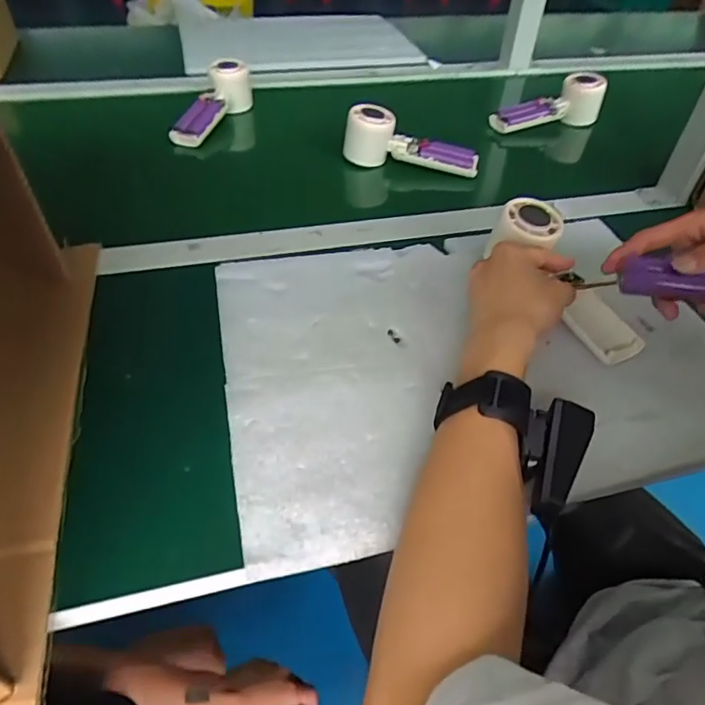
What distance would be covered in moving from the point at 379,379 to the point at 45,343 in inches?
10.07

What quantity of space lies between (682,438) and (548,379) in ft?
0.319

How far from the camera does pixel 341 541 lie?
31.6cm

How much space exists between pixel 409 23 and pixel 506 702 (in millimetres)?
1216

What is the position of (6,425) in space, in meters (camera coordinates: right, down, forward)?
(-0.236, 0.050, 0.359)

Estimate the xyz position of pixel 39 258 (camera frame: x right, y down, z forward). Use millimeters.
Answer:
(-256, -77, 432)

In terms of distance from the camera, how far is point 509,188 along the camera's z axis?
37.24 inches

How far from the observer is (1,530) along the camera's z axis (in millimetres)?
307

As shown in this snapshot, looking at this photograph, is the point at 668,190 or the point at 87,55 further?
the point at 87,55

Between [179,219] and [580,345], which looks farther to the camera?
[179,219]

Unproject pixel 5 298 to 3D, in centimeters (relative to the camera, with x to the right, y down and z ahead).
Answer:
(-28.0, -4.3, 42.4)

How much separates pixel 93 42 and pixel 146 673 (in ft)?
3.510

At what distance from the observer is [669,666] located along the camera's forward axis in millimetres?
336

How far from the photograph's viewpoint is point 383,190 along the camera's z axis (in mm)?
680

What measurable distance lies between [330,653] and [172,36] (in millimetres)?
1131

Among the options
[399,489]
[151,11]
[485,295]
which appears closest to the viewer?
[399,489]

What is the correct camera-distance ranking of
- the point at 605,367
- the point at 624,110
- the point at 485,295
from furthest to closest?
the point at 624,110 > the point at 605,367 > the point at 485,295

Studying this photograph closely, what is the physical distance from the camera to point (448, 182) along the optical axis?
0.645 m

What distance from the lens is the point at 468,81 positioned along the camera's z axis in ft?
3.032

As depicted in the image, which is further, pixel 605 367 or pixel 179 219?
pixel 179 219

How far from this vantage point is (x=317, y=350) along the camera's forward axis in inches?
16.28

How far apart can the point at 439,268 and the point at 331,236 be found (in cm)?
12.0

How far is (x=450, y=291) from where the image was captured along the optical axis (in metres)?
0.462
